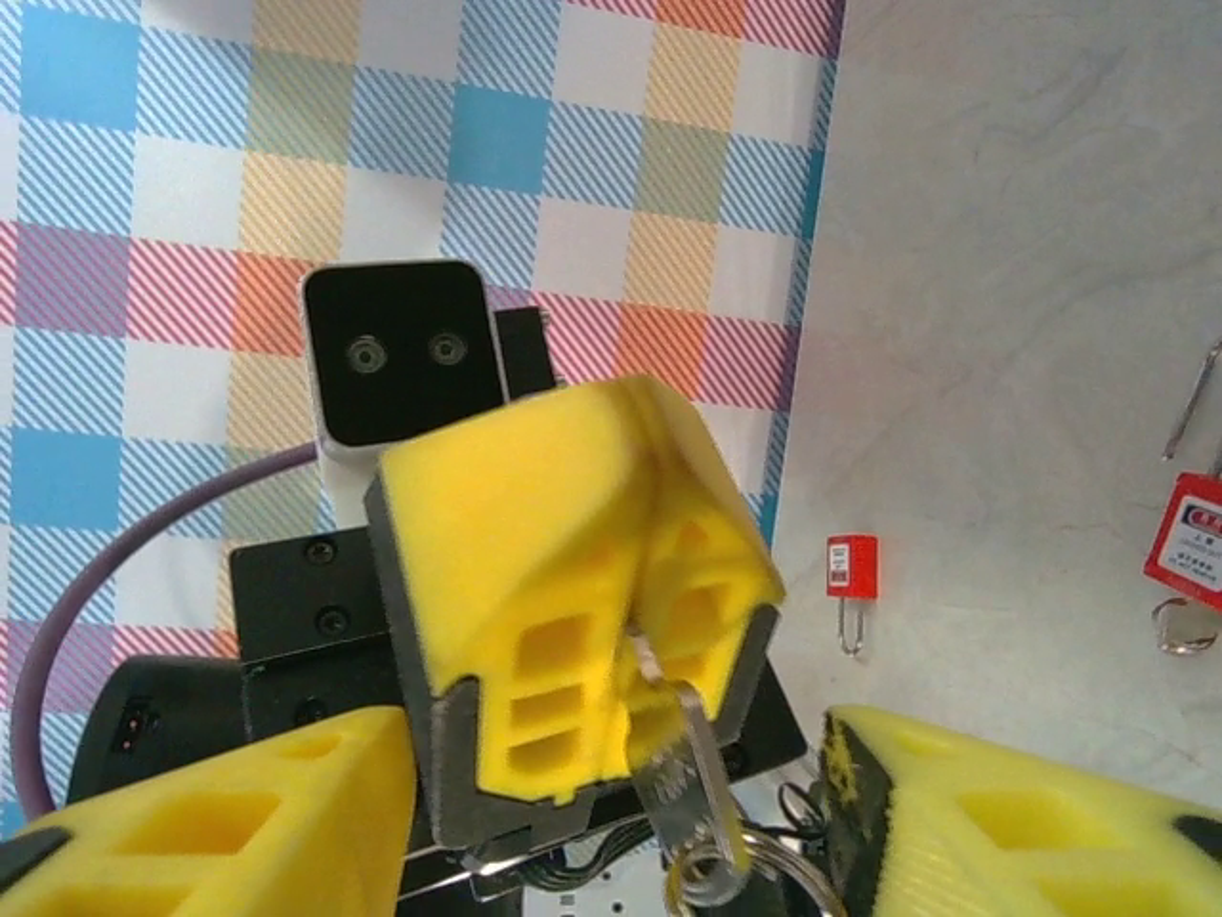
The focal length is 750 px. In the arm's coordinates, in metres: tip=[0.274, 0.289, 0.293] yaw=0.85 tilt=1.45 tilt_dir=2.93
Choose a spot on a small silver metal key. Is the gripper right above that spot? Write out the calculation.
Small silver metal key: at (686, 784)
Going straight down, the gripper lands at: (614, 744)
Offset right in the picture ≈ 0.004 m
Offset up in the picture ≈ -0.005 m
Picture right, in the arm's axes = (cos(yaw), sin(yaw)) = (cos(0.85), sin(0.85)) = (0.660, 0.751)
Picture up, in the arm's axes = (-sin(yaw), cos(yaw)) = (-0.751, 0.660)
Move = offset right × picture right + offset up × picture up = 0.004 × (0.660, 0.751) + (-0.005) × (-0.751, 0.660) = (0.006, 0.000) m
New position = tip + move = (0.274, 0.289) + (0.006, 0.000) = (0.280, 0.289) m
Distance to move = √(0.006² + 0.000²) = 0.006 m
Lined up (within 0.02 m)? 0.006 < 0.02, so yes
